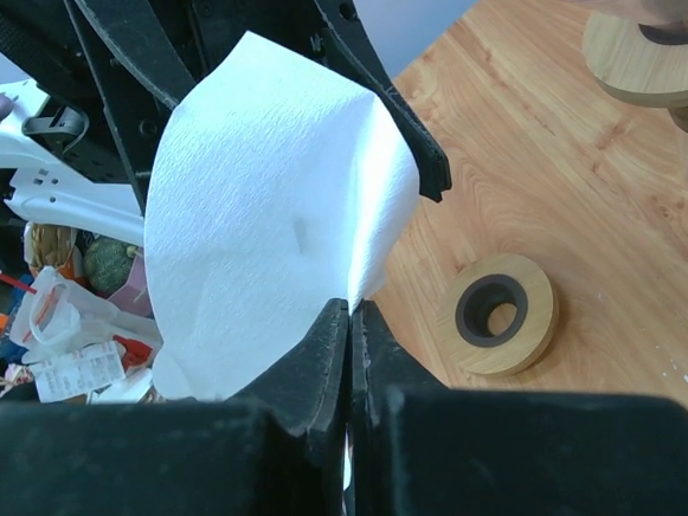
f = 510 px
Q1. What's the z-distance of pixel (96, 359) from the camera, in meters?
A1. Roughly 0.688 meters from the viewpoint.

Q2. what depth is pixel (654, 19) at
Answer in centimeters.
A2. About 23.8 centimeters.

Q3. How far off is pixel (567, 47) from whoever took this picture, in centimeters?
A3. 49.5 centimeters.

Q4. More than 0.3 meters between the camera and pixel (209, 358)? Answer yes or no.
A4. no

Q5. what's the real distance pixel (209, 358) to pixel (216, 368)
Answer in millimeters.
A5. My estimate is 4 millimeters.

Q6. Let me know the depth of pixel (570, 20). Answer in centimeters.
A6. Somewhere near 51.1 centimeters.

